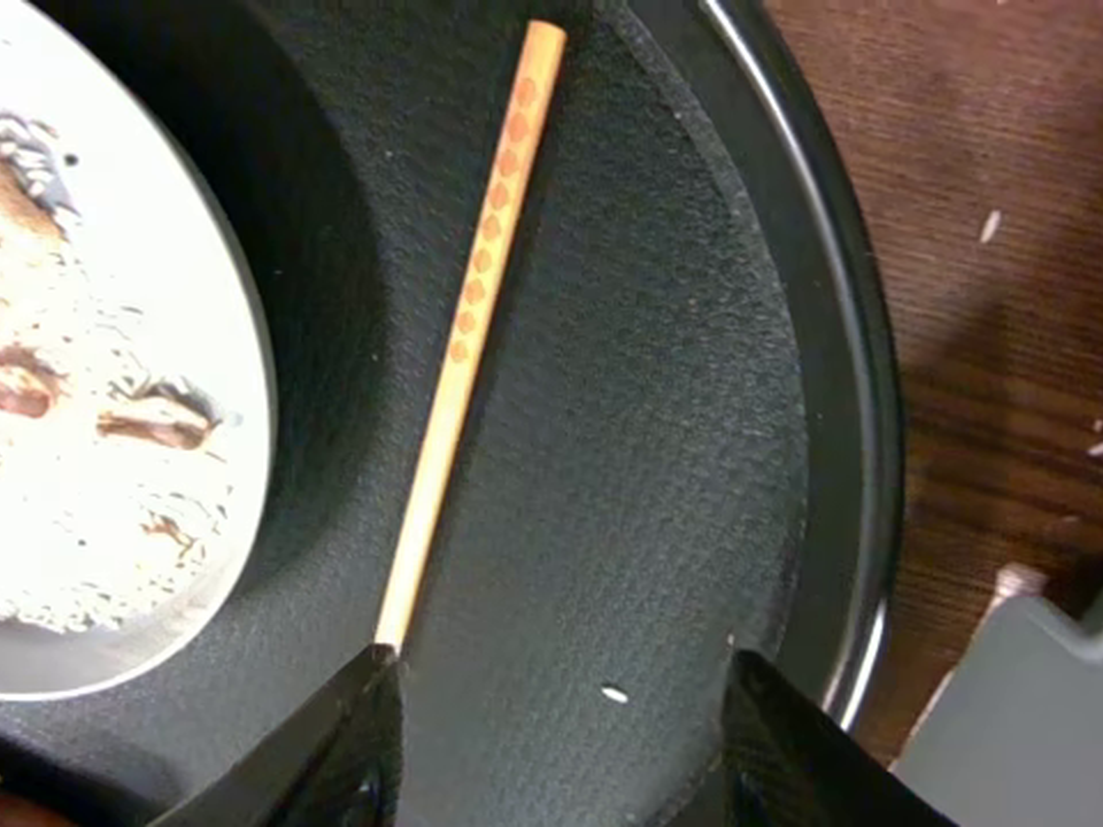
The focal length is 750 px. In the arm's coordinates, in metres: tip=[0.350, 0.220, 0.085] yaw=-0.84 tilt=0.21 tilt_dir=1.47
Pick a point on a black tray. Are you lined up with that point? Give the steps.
Black tray: at (672, 524)
Going straight down, the gripper lands at: (604, 453)
Offset right in the image ~ 0.017 m
Offset up in the image ~ -0.018 m
Image right, in the arm's axes = (cos(yaw), sin(yaw)) = (cos(-0.84), sin(-0.84)) = (0.667, -0.745)
Image up, in the arm's axes = (-sin(yaw), cos(yaw)) = (0.745, 0.667)
Move = offset right * image right + offset up * image up = 0.017 * (0.667, -0.745) + (-0.018) * (0.745, 0.667) = (-0.002, -0.025) m
Goal = tip + move = (0.350, 0.220) + (-0.002, -0.025) = (0.348, 0.195) m
Distance to move = sqrt((-0.002)**2 + (-0.025)**2) = 0.025 m
Lined up (within 0.02 m)? 0.025 >= 0.02, so no
